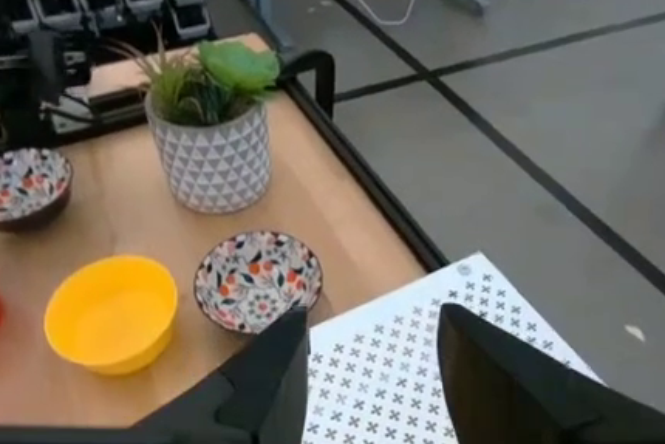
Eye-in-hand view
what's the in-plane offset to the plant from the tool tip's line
0.127 metres left, 0.020 metres up
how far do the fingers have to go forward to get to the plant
~0.429 metres
